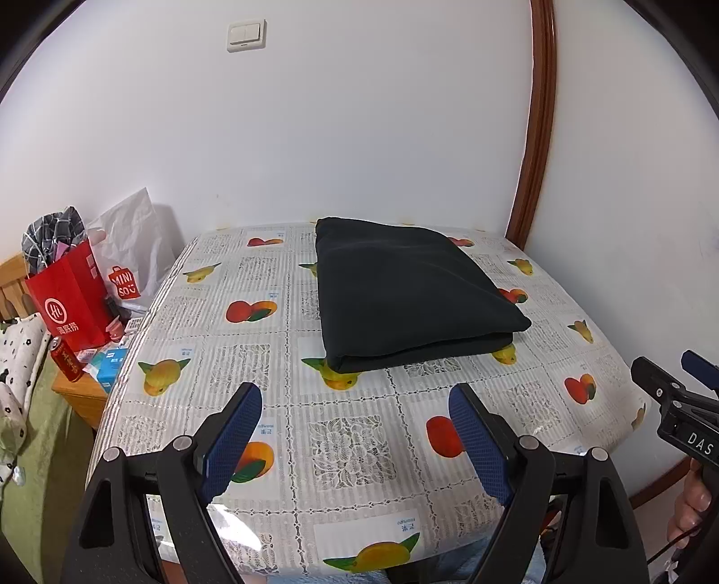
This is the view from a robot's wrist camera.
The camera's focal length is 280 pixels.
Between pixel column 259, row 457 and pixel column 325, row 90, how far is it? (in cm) 68.7
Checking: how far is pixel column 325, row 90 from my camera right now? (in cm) 47.4
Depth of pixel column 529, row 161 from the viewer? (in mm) 587
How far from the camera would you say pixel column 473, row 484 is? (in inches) 8.4
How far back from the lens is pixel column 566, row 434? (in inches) 9.7
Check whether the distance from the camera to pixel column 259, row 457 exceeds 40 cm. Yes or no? No
